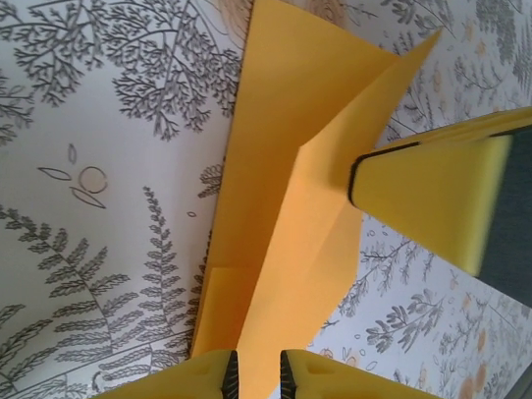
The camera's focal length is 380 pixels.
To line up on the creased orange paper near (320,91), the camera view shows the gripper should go up.
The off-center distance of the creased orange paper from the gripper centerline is 2.5 cm to the right.
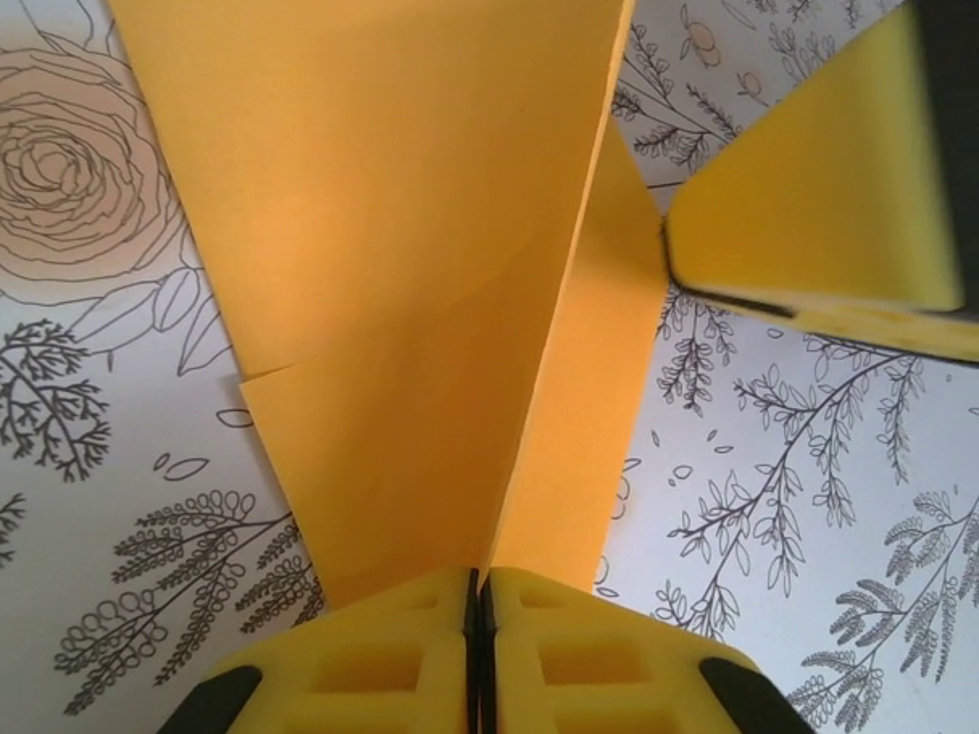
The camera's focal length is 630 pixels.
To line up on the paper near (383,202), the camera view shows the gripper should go up.
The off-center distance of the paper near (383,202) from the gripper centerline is 1.8 cm to the left.
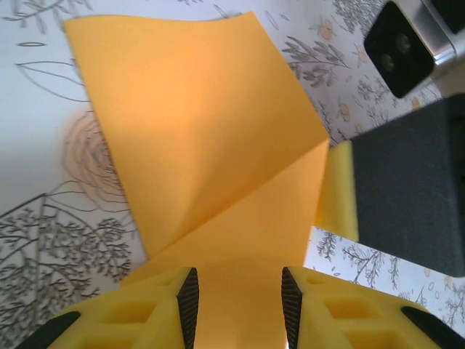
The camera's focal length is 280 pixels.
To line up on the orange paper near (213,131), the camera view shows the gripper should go up.
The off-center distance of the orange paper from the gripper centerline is 1.2 cm to the left.
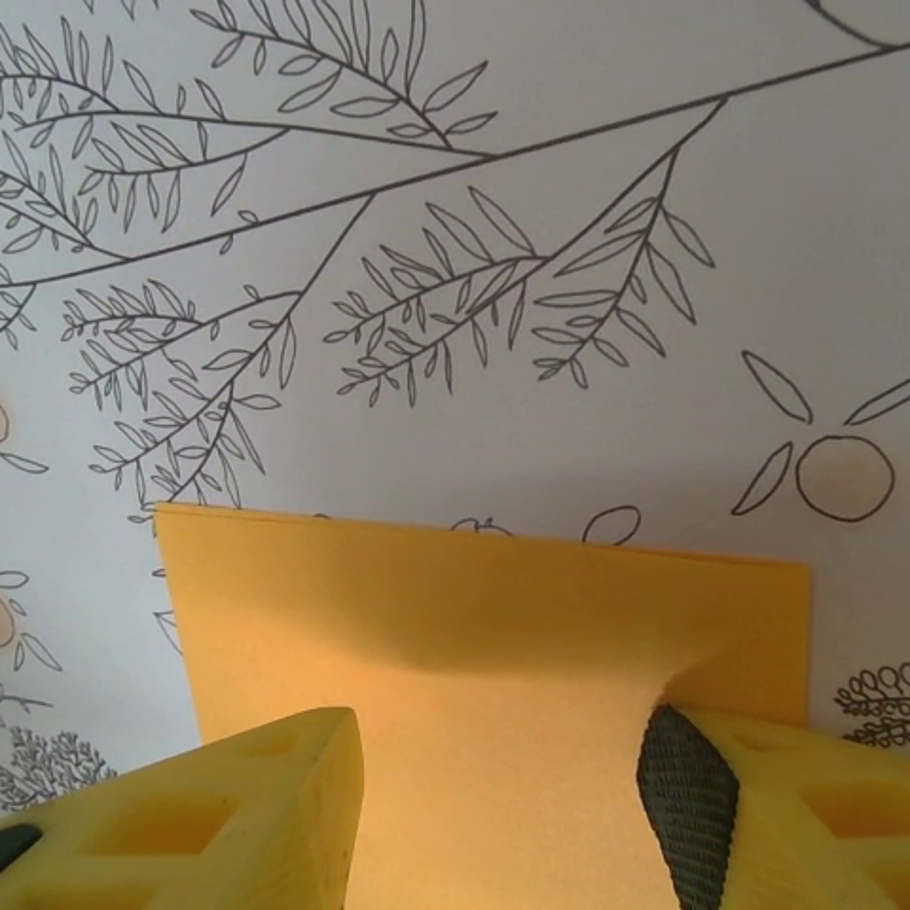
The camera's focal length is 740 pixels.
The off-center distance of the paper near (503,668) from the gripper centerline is 0.2 cm to the left.
